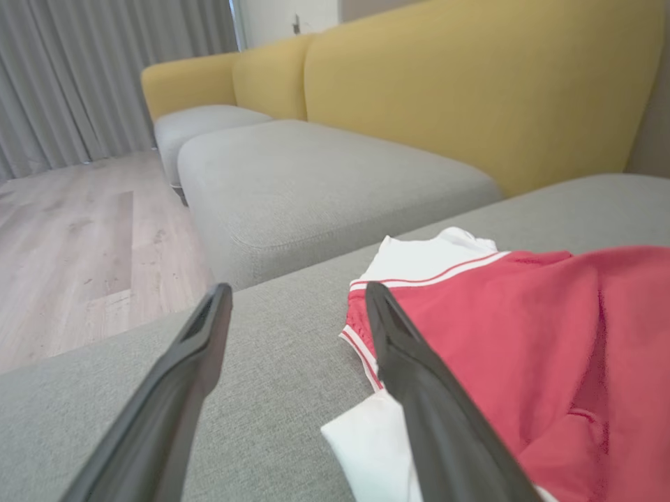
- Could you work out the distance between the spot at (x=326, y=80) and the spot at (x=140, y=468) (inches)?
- Roughly 56.2 inches
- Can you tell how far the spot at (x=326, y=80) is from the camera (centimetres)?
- Roughly 130.6 centimetres
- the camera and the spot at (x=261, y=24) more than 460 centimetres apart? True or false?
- False
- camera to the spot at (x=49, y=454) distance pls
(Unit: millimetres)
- Roughly 193 millimetres
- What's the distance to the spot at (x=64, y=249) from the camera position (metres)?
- Roughly 1.297 metres
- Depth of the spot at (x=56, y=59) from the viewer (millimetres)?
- Roughly 2438 millimetres
